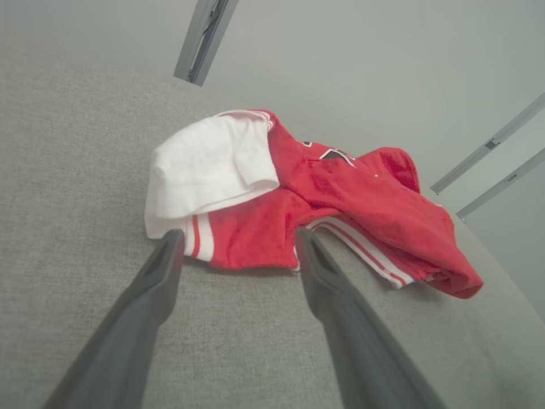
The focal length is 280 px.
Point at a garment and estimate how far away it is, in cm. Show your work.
Pixel: (212, 166)
Opposite edges: (187, 126), (222, 208)
Size in pixels = √((222 - 187)² + (208 - 126)²) = 89 px
Actual size ≈ 5.4 cm
Depth = focal length × actual size / size in pixels = 280 × 5.4 / 89 = 17.0 cm
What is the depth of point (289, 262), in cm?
18.5
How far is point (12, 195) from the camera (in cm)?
14.4
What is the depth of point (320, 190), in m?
0.228
